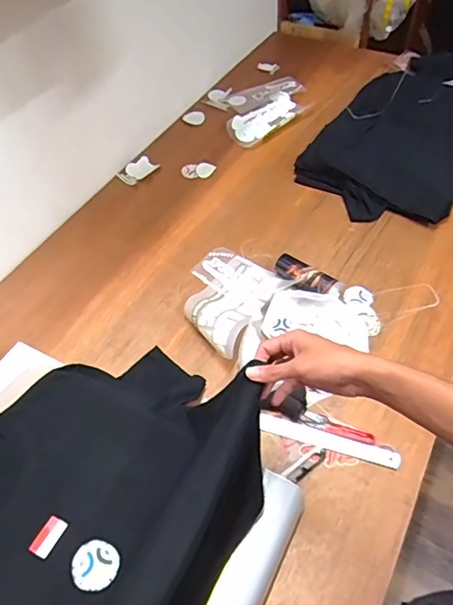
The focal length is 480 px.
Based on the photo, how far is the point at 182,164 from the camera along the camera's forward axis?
4.215 feet

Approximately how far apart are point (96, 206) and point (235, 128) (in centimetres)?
45.1

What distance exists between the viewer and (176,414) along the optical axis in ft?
2.387

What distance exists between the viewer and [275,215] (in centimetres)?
113.2

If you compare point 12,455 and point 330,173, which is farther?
point 330,173

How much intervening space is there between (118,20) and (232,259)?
0.657m

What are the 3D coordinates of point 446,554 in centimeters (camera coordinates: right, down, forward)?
(62.9, 72.1, 138.9)

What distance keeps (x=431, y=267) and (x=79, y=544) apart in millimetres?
845

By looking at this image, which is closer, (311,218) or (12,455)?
(12,455)

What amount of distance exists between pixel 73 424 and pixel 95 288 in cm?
35.2

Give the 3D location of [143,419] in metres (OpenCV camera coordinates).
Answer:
(-0.123, 0.173, 0.716)

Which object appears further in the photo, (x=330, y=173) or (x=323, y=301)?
(x=330, y=173)

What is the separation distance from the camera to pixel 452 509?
146.1 cm

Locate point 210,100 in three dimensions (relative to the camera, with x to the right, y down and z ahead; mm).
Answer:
(-48, -599, 1429)

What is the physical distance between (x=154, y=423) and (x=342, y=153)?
909 millimetres

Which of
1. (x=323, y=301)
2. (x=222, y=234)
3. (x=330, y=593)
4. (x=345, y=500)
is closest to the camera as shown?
(x=330, y=593)

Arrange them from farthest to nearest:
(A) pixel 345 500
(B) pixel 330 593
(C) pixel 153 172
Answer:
(C) pixel 153 172 > (A) pixel 345 500 > (B) pixel 330 593

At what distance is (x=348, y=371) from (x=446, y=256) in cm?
68.8

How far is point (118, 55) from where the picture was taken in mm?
1193

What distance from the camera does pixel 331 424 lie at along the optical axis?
2.664ft

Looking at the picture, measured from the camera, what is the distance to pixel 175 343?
0.920m

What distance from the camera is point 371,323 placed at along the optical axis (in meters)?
0.931

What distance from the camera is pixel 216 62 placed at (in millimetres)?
1661
